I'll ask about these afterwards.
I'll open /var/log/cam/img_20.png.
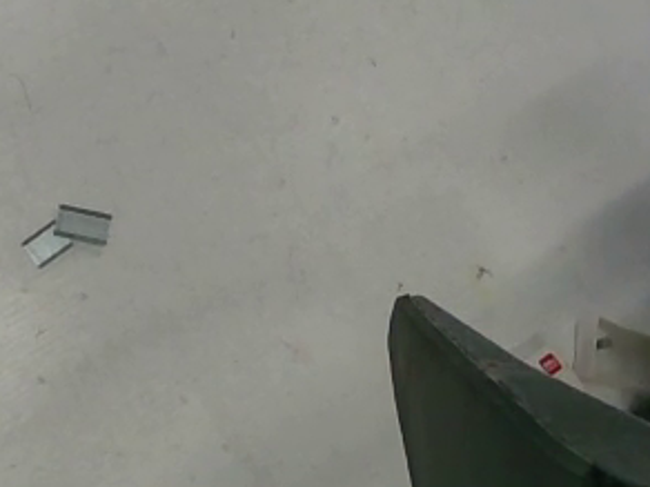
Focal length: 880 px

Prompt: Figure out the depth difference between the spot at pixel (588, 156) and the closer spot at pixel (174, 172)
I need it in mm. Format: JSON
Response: {"result_mm": 69}

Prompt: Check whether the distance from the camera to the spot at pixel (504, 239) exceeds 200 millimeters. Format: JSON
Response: {"result": true}

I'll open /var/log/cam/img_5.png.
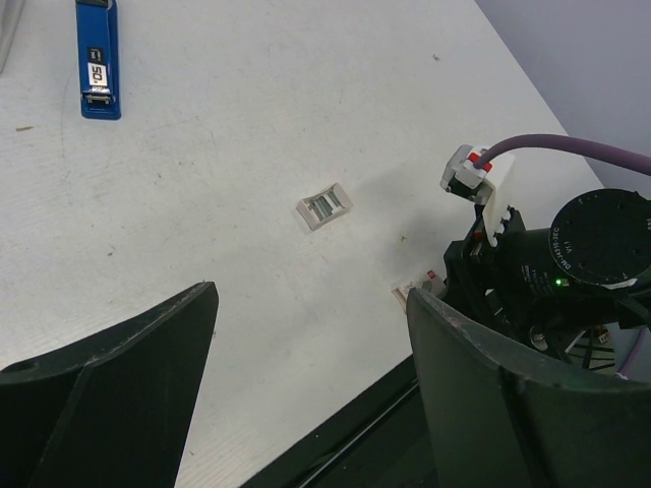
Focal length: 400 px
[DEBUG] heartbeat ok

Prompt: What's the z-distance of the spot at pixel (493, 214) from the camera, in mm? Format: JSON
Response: {"result_mm": 311}

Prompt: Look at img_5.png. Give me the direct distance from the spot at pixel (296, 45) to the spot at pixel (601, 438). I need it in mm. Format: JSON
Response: {"result_mm": 524}

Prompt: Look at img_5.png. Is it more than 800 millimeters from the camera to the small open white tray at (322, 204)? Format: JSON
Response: {"result": false}

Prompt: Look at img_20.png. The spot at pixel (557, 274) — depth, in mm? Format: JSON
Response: {"result_mm": 443}

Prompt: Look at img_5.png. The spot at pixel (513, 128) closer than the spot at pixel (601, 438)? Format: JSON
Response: {"result": false}

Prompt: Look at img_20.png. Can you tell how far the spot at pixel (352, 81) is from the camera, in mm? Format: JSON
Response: {"result_mm": 433}

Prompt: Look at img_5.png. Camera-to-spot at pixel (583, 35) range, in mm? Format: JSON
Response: {"result_mm": 623}

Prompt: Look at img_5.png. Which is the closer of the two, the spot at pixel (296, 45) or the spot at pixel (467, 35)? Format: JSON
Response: {"result": "spot at pixel (296, 45)"}

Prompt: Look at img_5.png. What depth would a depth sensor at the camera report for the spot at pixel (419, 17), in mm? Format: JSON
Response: {"result_mm": 610}

